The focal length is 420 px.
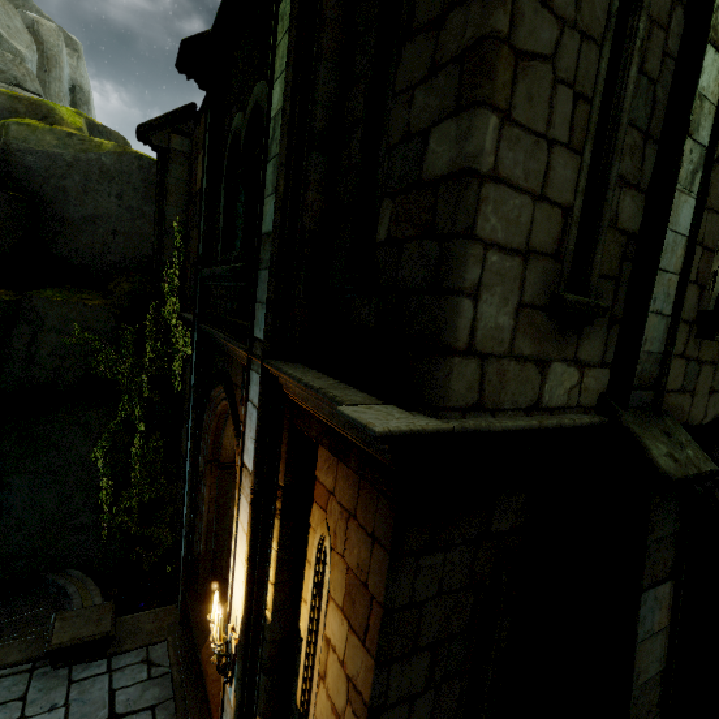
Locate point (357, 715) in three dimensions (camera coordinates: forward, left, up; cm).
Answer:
(295, 1, -260)

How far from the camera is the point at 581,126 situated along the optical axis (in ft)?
8.01

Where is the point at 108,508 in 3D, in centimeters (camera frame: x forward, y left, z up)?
(1048, 613, -370)

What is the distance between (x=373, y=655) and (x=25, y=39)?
27.4 m

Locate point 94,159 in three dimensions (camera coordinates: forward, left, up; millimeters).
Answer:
(12202, 7302, 5504)

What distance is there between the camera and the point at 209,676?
19.0 feet

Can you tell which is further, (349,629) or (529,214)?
(349,629)

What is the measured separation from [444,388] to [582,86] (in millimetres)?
1922

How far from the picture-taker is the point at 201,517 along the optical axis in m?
7.25

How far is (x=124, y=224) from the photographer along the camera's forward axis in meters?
12.6

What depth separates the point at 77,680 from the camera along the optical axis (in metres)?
6.50

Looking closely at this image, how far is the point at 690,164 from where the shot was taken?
114 inches

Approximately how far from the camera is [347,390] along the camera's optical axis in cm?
275

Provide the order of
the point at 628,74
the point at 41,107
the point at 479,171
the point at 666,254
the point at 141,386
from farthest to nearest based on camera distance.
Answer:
the point at 41,107 → the point at 141,386 → the point at 666,254 → the point at 628,74 → the point at 479,171

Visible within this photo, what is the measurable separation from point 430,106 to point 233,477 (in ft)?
21.4

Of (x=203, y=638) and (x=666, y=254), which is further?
(x=203, y=638)

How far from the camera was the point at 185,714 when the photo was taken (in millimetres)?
6037

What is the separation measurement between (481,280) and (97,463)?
11709 mm

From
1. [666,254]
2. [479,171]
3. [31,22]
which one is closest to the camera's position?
[479,171]

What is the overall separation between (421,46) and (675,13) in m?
1.74

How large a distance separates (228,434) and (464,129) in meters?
5.89

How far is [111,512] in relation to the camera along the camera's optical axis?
10696 mm

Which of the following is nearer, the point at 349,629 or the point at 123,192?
the point at 349,629
